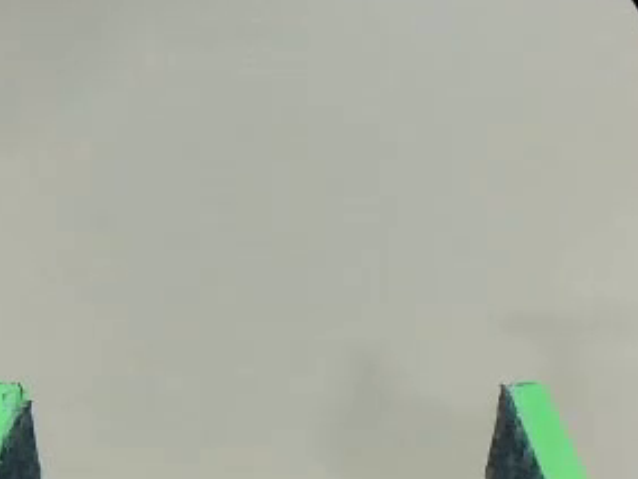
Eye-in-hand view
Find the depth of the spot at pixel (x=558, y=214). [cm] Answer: around 47.1 cm
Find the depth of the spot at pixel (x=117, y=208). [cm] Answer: around 41.1 cm
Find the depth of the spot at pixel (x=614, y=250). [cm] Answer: around 47.7 cm
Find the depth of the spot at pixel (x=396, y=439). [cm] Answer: around 43.2 cm
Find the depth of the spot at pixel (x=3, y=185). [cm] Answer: around 39.9 cm
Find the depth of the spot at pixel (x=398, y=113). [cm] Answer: around 45.4 cm
